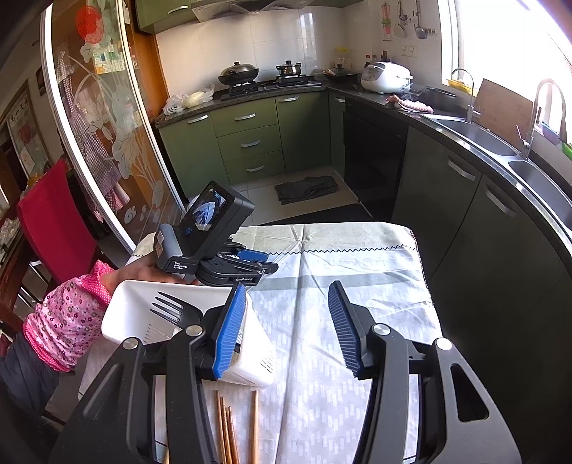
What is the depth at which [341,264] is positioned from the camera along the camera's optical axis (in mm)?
347

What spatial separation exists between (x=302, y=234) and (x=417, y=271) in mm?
216

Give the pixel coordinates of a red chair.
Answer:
[53, 228]

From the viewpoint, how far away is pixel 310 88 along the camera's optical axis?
1.293 m

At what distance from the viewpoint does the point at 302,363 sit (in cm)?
24.5

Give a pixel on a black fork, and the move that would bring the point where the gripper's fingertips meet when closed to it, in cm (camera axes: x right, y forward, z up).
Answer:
(175,307), offset (-9.5, 3.8, -2.6)

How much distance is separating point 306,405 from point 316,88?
1.669 meters

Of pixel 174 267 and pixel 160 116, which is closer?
pixel 174 267

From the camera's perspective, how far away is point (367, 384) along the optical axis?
21.1 cm

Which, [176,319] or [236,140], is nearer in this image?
[176,319]

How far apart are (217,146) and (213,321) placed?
1.624 meters

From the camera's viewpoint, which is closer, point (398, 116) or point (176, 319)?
point (176, 319)

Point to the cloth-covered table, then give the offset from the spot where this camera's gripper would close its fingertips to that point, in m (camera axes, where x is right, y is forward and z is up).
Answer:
(357, 250), offset (0.125, 0.233, 0.011)

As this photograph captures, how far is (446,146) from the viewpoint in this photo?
54.8 cm

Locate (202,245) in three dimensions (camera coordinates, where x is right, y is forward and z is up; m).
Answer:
(-0.084, 0.217, -0.011)

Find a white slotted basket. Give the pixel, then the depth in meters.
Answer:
[125,314], 0.167 meters

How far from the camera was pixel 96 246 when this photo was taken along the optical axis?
95.2cm

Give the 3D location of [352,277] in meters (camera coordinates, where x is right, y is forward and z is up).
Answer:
(0.106, 0.326, -0.066)

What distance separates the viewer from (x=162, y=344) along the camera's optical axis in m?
0.075

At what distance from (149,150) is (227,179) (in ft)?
2.265

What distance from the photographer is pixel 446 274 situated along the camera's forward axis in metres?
0.706
